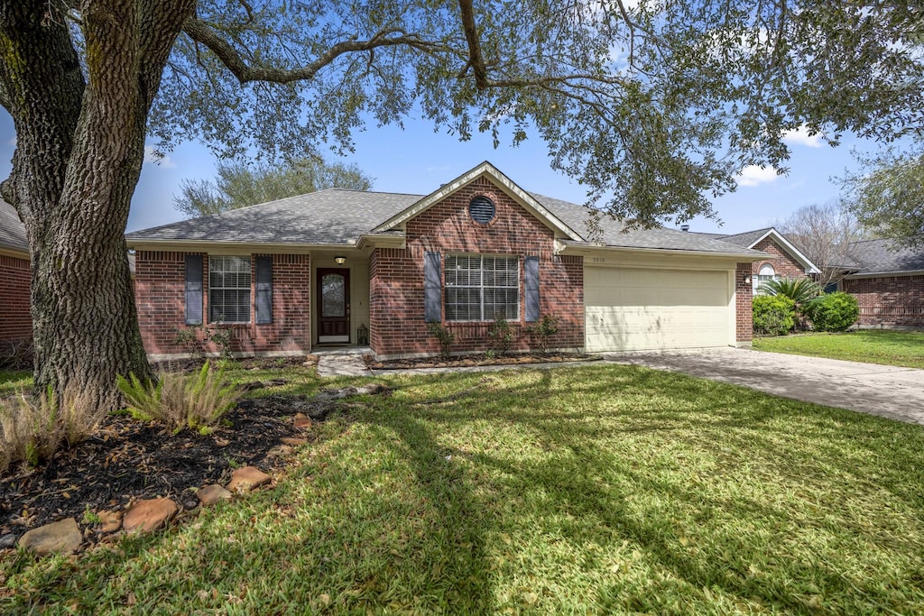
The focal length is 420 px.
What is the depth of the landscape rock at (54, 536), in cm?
255.3
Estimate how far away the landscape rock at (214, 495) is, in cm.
314.5
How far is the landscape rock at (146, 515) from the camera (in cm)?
282.4
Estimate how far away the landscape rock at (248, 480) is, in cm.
337.5
